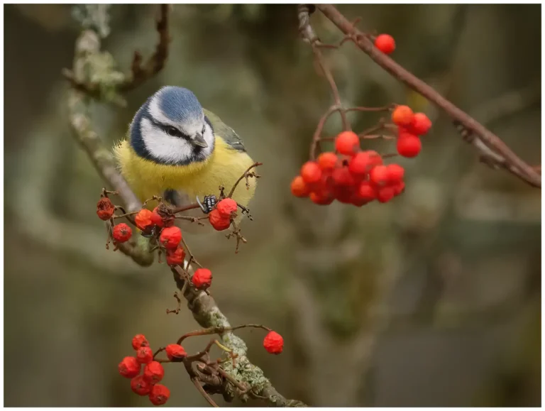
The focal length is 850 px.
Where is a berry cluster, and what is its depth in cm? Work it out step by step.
Location: (360, 165)
Edge pixels: (298, 196), (430, 125)
Size in the image = √((430 - 298)² + (196 - 125)²) = 150 px
True size ≈ 5.2 cm
Depth = focal length · true size / size in the image = 850 · 5.2 / 150 = 29.5 cm
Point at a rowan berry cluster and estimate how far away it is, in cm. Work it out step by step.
Location: (179, 355)
Edge pixels: (120, 374), (281, 336)
Size in the image = √((281 - 120)² + (374 - 336)²) = 165 px
True size ≈ 6.3 cm
Depth = focal length · true size / size in the image = 850 · 6.3 / 165 = 32.5 cm
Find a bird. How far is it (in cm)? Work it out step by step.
Location: (182, 152)
Edge pixels: (129, 127), (254, 187)
Size in the image = √((254 - 129)² + (187 - 127)²) = 139 px
True size ≈ 5.5 cm
Depth = focal length · true size / size in the image = 850 · 5.5 / 139 = 33.6 cm
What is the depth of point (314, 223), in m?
0.44
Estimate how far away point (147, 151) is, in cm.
34.2
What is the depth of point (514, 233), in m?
0.45
